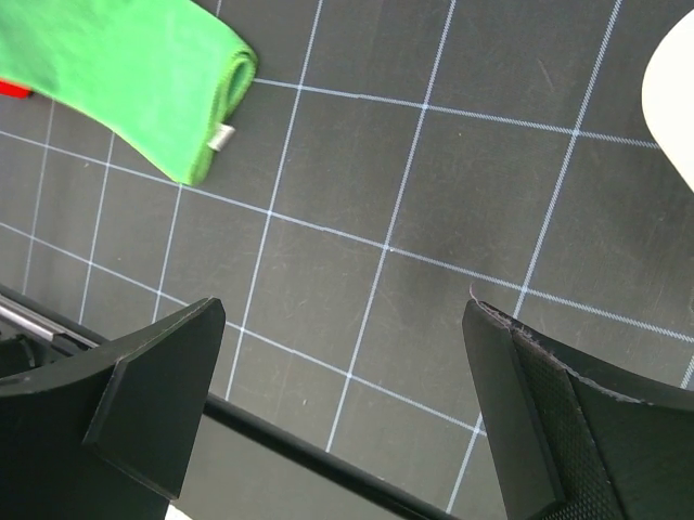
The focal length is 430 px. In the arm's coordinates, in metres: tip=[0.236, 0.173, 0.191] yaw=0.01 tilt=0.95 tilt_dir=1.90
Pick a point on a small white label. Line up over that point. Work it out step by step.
Small white label: at (225, 130)
Where the gripper would land: (442, 286)
Offset right in the picture ≈ -0.193 m
Offset up in the picture ≈ 0.135 m
Picture right, in the arm's axes = (cos(yaw), sin(yaw)) = (cos(0.01), sin(0.01)) = (1.000, 0.010)
Picture up, in the arm's axes = (-sin(yaw), cos(yaw)) = (-0.010, 1.000)
Move = offset right × picture right + offset up × picture up = -0.193 × (1.000, 0.010) + 0.135 × (-0.010, 1.000) = (-0.194, 0.133) m
Target = tip + move = (0.236, 0.173) + (-0.194, 0.133) = (0.042, 0.306) m
Length of the move = √((-0.194)² + 0.133²) = 0.235 m
Lined up before moving (within 0.02 m)? 0.235 ≥ 0.02, so no
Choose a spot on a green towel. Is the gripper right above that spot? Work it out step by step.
Green towel: at (155, 69)
Where the gripper would land: (442, 286)
Offset right in the picture ≈ -0.253 m
Offset up in the picture ≈ 0.191 m
Picture right, in the arm's axes = (cos(yaw), sin(yaw)) = (cos(0.01), sin(0.01)) = (1.000, 0.010)
Picture up, in the arm's axes = (-sin(yaw), cos(yaw)) = (-0.010, 1.000)
Move = offset right × picture right + offset up × picture up = -0.253 × (1.000, 0.010) + 0.191 × (-0.010, 1.000) = (-0.255, 0.188) m
Target = tip + move = (0.236, 0.173) + (-0.255, 0.188) = (-0.019, 0.361) m
Length of the move = √((-0.255)² + 0.188²) = 0.317 m
Lined up (within 0.02 m)? 0.317 ≥ 0.02, so no
